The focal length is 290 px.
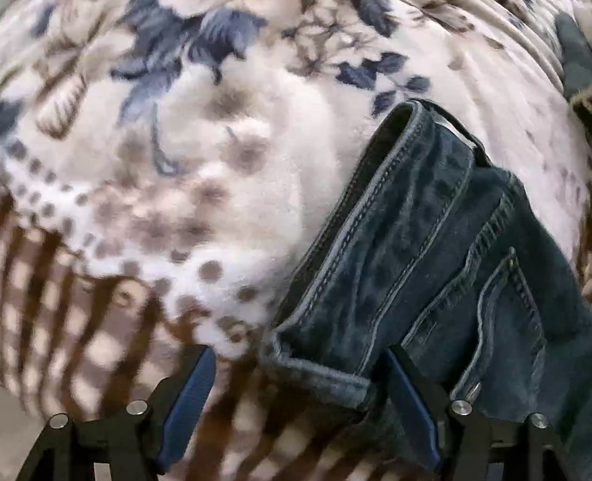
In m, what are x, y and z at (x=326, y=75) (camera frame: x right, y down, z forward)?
(0.021, -0.115, 0.179)

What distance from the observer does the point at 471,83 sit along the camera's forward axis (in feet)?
0.59

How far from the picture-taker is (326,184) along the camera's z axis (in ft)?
0.56

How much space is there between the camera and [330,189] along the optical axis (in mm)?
170

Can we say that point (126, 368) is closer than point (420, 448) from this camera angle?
No

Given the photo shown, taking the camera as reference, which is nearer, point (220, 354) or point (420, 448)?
point (420, 448)

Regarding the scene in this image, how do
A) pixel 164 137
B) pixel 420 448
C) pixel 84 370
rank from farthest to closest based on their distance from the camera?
pixel 164 137, pixel 84 370, pixel 420 448

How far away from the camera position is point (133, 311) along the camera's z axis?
0.13 meters

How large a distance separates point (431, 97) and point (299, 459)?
0.25 metres

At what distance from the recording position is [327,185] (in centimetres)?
17.1

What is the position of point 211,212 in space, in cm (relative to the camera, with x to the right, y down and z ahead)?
(-4.7, -1.6, 15.8)

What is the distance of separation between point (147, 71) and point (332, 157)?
0.15 meters

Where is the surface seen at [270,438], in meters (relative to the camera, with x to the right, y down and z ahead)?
(-0.014, 0.105, 0.128)

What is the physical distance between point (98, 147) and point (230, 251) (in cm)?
11.2

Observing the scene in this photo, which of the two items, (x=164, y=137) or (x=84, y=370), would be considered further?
(x=164, y=137)

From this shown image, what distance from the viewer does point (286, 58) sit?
0.585ft

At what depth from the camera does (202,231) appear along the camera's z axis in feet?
0.50

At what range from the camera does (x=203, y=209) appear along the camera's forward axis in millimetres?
158

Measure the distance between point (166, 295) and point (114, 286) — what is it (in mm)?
32

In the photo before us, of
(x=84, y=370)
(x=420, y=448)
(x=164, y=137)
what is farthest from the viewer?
(x=164, y=137)

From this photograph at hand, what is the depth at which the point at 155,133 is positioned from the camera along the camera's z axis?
0.16m

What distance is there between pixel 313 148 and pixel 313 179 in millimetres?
21

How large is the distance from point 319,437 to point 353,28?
280 mm
